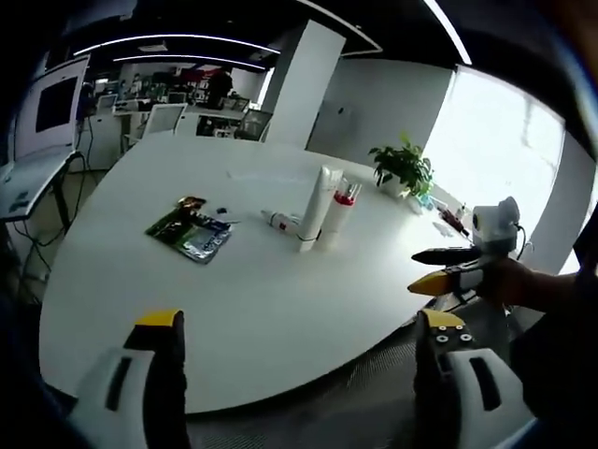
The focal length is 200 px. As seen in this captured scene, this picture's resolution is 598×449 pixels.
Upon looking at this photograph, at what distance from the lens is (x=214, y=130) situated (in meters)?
2.030

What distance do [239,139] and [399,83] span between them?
106.40 inches

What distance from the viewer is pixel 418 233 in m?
0.725

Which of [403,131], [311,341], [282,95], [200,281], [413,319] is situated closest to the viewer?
[311,341]

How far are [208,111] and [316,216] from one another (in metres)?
2.624

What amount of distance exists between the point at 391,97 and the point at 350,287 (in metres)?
3.106

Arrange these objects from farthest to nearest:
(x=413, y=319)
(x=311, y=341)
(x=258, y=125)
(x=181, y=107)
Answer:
(x=258, y=125), (x=181, y=107), (x=413, y=319), (x=311, y=341)

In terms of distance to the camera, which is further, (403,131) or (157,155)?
(403,131)

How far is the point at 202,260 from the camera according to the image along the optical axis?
0.299 meters

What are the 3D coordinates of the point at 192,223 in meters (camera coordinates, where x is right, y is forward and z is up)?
(-0.225, 0.361, 0.003)

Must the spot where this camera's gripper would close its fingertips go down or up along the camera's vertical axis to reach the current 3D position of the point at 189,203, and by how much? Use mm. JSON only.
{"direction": "up", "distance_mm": 101}

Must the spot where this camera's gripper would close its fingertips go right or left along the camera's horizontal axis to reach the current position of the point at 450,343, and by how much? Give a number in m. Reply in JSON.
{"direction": "right", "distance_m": 0.071}

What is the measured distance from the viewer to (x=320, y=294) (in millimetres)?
327

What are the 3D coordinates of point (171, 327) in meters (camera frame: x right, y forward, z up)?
(-0.064, 0.071, -0.050)

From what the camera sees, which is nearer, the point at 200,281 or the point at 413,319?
the point at 200,281

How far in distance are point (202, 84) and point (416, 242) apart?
4.786 metres

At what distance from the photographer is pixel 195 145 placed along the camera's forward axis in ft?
2.558

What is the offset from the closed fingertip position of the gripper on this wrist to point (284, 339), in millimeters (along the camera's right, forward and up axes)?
(-22, 113, -106)

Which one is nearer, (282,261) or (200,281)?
(200,281)

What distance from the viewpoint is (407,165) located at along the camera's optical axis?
911 mm

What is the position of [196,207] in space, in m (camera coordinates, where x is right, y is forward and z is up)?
(-0.247, 0.413, 0.040)

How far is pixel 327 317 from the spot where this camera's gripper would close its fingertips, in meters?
0.196

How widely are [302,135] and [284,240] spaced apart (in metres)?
3.049

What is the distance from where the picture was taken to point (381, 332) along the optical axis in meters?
0.285

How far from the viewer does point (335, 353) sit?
238 mm

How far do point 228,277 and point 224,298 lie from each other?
0.042m

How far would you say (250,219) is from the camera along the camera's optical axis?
1.458ft
